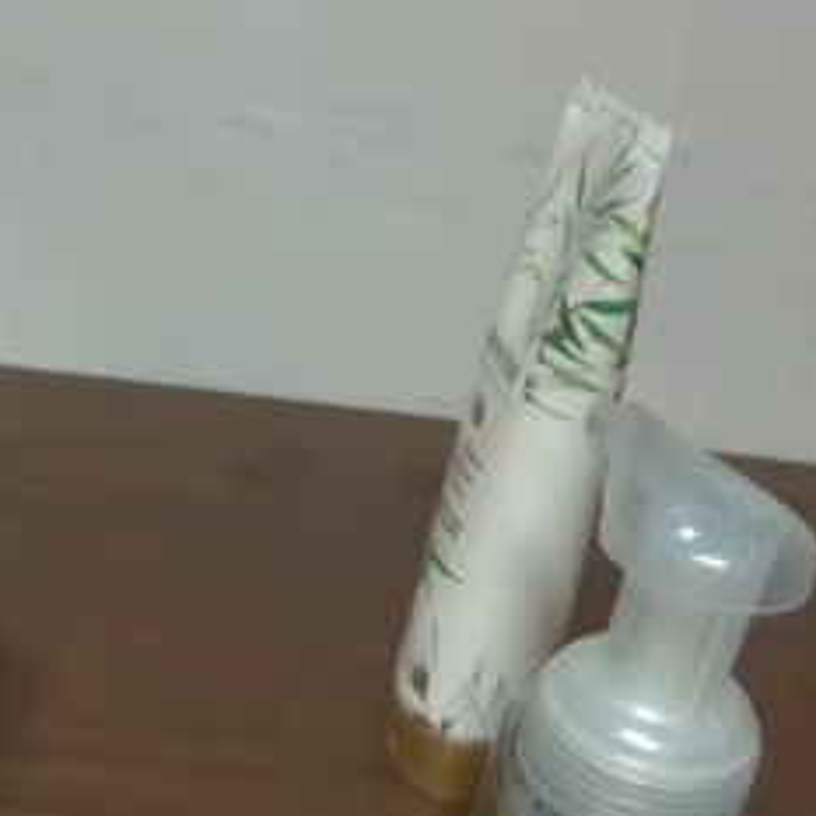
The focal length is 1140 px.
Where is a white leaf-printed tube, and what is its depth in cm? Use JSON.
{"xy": [509, 530], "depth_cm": 30.8}
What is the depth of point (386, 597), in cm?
45.7
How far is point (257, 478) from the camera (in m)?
0.53
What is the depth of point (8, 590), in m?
0.43
